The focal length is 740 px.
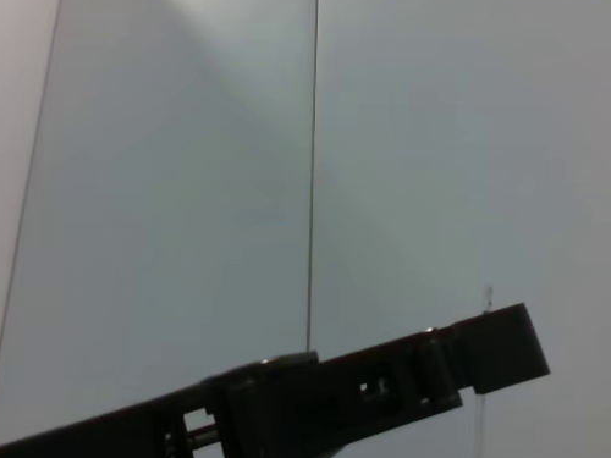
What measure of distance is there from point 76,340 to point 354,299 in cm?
31.3

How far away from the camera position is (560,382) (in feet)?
1.579

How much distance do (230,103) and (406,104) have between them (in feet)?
0.635

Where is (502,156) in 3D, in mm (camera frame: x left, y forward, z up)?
(-148, 556, 54)

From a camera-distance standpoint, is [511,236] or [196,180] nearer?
[511,236]

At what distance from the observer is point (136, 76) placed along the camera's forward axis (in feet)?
2.688

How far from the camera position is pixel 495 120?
0.569 meters

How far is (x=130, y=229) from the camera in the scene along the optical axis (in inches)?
29.37

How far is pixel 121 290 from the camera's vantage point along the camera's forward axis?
2.380ft

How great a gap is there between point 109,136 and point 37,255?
0.501 feet

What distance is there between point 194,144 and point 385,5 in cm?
22.7

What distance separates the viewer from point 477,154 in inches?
22.36

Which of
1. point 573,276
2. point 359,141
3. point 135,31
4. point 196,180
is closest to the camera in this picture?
point 573,276

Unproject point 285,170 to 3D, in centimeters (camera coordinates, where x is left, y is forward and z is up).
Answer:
(1.8, 66.4, 5.3)

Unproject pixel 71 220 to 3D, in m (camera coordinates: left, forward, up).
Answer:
(0.252, 0.800, 0.009)

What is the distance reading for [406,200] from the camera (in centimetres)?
58.8

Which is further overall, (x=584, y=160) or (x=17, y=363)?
(x=17, y=363)

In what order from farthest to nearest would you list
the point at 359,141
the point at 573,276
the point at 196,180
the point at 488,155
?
1. the point at 196,180
2. the point at 359,141
3. the point at 488,155
4. the point at 573,276

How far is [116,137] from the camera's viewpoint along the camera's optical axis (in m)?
0.804

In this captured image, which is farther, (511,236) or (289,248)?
(289,248)

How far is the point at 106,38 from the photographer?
871mm

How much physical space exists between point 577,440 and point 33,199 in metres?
0.635

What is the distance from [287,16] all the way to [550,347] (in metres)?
0.411
